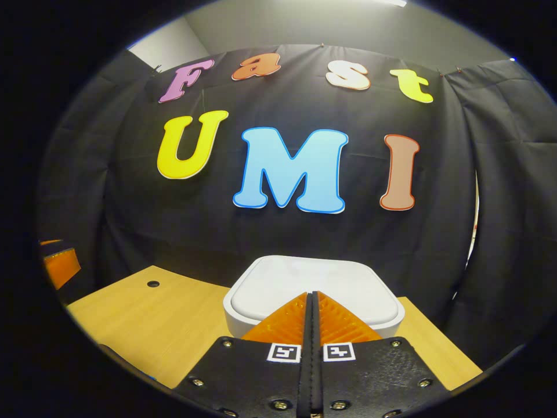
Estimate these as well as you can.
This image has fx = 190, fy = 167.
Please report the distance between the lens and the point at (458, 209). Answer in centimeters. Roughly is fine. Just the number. 45
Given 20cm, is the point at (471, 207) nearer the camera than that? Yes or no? No.
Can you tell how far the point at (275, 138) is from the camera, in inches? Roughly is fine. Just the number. 21
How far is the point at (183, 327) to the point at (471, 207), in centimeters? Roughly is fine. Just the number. 108
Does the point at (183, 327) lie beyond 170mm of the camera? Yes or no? Yes.
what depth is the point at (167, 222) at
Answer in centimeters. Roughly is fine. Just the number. 62
